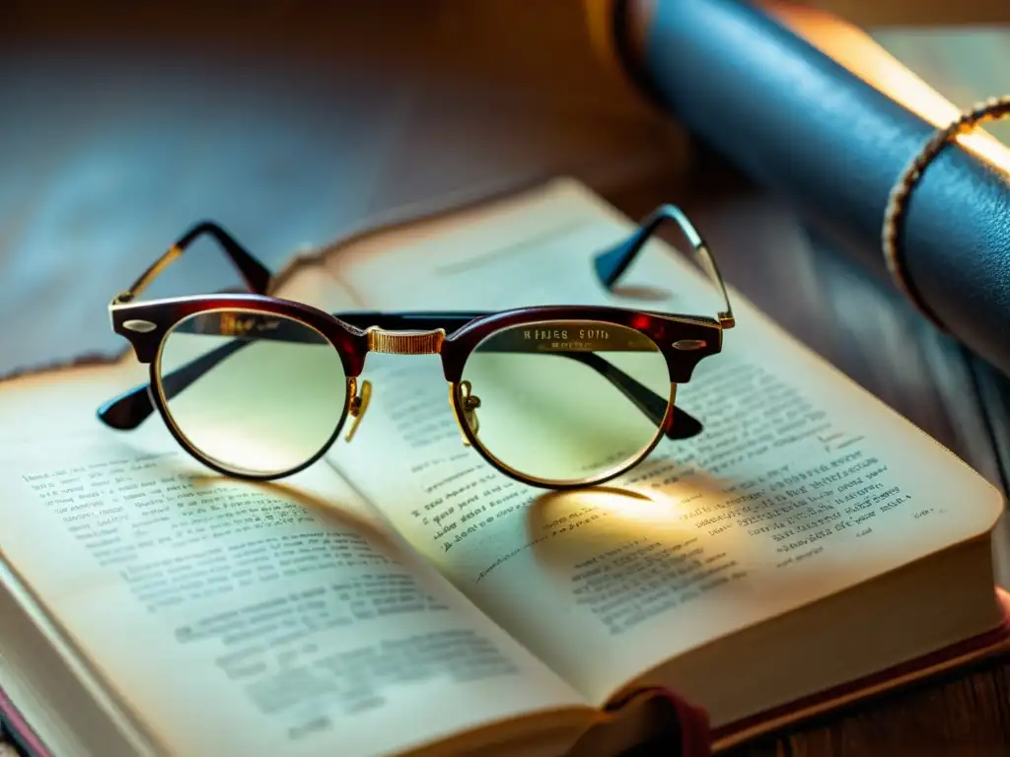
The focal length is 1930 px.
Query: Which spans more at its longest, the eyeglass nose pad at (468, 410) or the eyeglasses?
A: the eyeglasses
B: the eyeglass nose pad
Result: A
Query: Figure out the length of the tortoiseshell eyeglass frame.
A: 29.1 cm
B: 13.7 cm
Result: B
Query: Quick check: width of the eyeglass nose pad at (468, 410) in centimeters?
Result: 0.6 cm
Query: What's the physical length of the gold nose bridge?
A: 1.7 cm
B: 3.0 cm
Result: A
